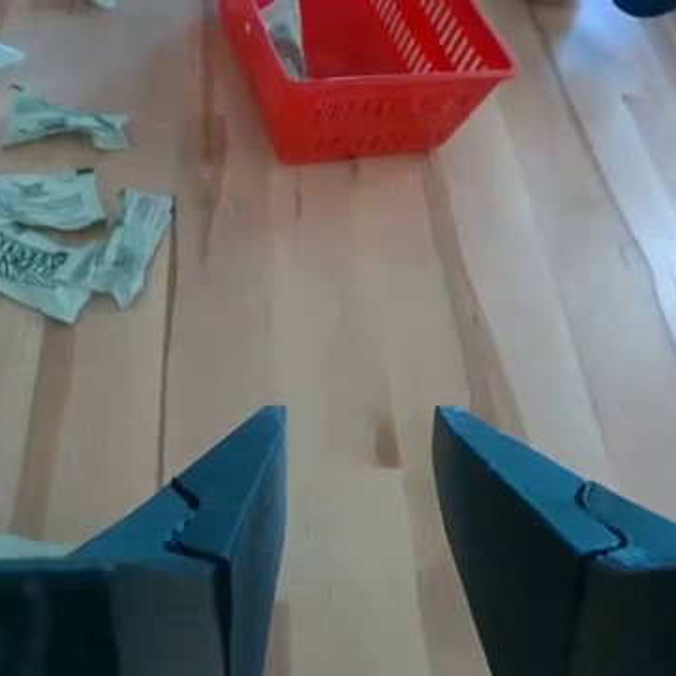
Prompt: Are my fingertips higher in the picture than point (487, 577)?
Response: Yes.

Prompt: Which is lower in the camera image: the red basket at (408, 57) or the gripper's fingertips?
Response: The gripper's fingertips are lower in the camera image.

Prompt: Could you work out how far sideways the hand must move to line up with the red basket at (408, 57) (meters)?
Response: It's 0.039 m to the right.

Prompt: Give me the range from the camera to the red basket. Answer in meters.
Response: That's 0.328 m.

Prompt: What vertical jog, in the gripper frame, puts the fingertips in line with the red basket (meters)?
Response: Jog 0.080 m up.

